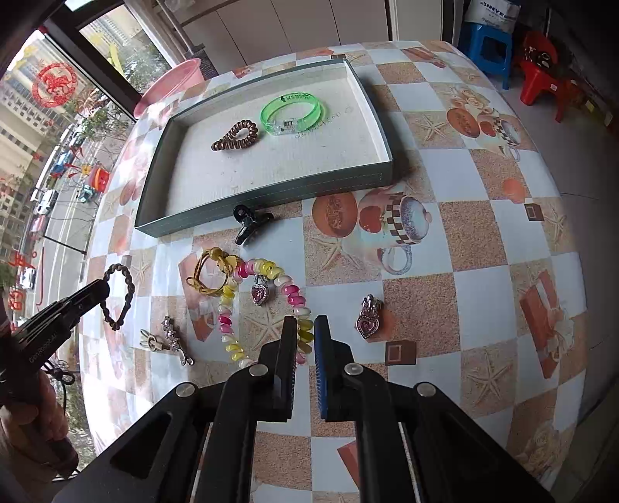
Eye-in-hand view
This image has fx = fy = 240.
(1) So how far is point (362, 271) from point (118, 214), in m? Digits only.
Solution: 0.380
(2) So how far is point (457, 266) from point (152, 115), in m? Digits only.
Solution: 0.614
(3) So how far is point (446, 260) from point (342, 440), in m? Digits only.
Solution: 0.176
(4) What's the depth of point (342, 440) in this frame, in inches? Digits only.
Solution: 6.2
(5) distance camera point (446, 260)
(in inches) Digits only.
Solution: 6.9
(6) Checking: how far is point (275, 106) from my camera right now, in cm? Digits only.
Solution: 26.3
